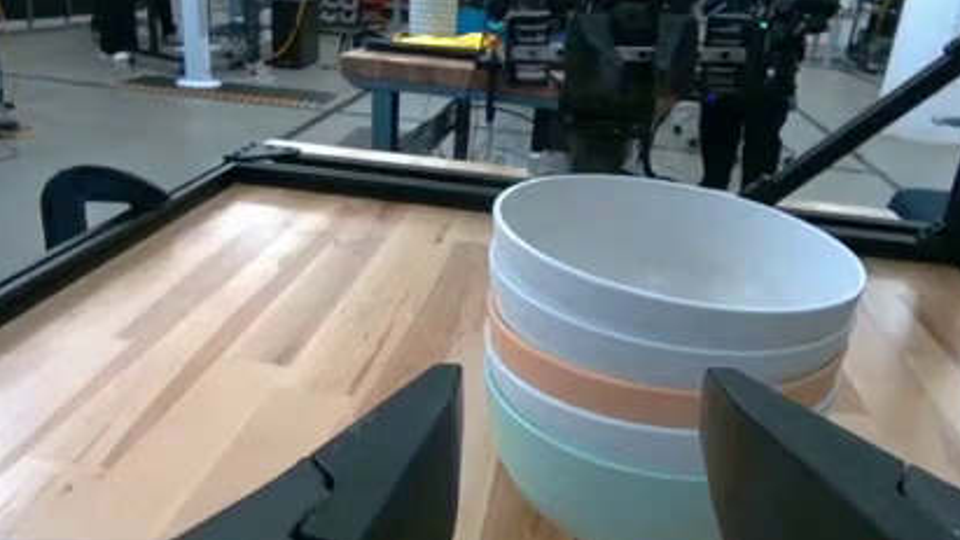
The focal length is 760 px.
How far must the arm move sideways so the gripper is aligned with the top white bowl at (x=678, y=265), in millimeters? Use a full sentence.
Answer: Compared with the fingertips, the top white bowl at (x=678, y=265) sits off to the side by 63 mm to the right.
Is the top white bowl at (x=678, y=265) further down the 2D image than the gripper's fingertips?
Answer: No.
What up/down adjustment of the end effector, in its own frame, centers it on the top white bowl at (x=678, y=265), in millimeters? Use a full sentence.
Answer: In gripper coordinates, the vertical correction needed to align with the top white bowl at (x=678, y=265) is 67 mm down.
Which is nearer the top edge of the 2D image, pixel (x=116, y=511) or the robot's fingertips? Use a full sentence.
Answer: The robot's fingertips are nearer the top of the 2D image than pixel (x=116, y=511).
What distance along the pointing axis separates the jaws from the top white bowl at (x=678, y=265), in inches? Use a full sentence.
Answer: Only counting the approach direction, the top white bowl at (x=678, y=265) is forward of the fingertip plane by 9.9 in.
